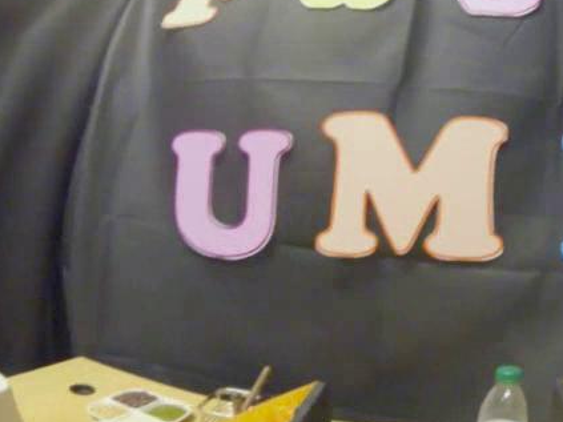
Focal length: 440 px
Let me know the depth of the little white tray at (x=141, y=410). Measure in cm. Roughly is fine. Around 67 cm
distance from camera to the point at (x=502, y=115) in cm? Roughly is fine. Around 75 cm
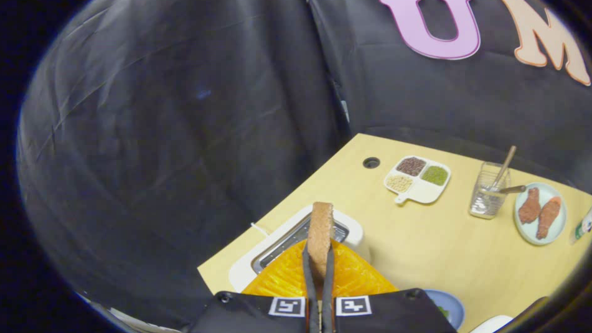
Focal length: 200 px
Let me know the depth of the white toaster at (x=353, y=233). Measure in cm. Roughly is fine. Around 24 cm
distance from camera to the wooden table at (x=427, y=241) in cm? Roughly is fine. Around 33 cm
